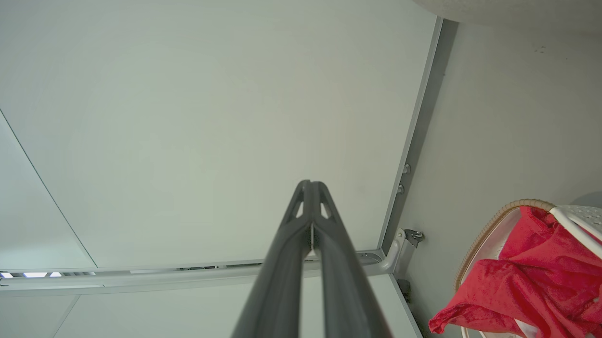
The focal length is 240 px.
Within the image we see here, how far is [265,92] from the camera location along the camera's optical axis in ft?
2.12

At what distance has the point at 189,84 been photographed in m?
0.60

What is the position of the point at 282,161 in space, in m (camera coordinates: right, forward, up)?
(-0.058, 0.757, 0.023)

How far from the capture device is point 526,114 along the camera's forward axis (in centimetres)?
45.5

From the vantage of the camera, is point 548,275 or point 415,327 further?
point 415,327

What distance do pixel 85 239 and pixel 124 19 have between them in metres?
0.71

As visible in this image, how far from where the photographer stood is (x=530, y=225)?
0.32 meters

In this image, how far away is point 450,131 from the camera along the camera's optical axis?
67.5 centimetres

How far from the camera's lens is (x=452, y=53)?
652mm

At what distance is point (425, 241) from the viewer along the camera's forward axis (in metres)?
0.81

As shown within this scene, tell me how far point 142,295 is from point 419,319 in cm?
96.8

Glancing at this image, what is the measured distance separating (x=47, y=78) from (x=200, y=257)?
27.48 inches

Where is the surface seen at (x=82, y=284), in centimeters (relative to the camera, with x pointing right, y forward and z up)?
(-73.1, 76.7, -38.9)

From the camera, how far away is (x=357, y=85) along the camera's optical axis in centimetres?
66.5

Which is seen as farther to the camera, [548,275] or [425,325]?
[425,325]

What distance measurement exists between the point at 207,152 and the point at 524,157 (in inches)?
30.07

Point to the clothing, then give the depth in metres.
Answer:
(530,279), 0.318 metres

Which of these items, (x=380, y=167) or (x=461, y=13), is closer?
(x=461, y=13)
